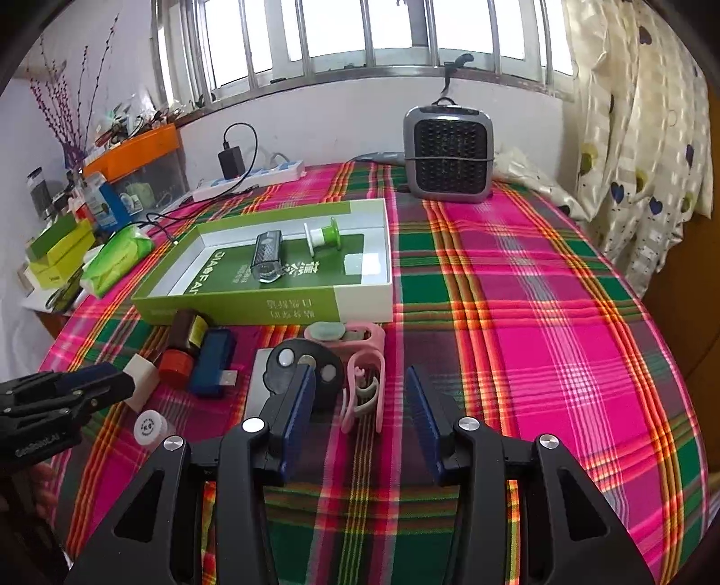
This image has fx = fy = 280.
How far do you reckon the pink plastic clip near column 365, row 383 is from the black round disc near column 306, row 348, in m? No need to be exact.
about 0.04 metres
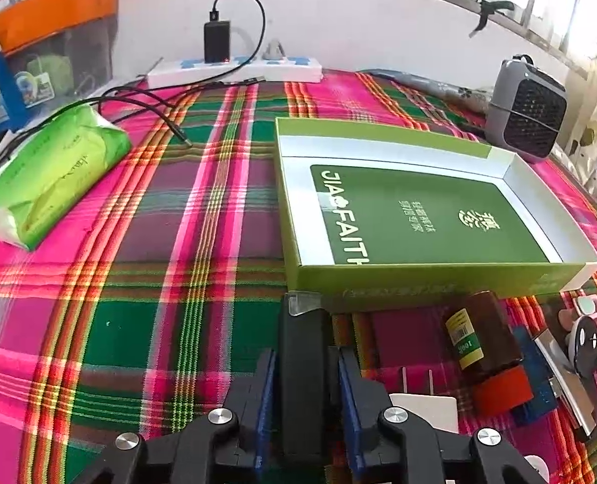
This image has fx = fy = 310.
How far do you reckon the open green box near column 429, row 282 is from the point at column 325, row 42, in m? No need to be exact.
about 0.51 metres
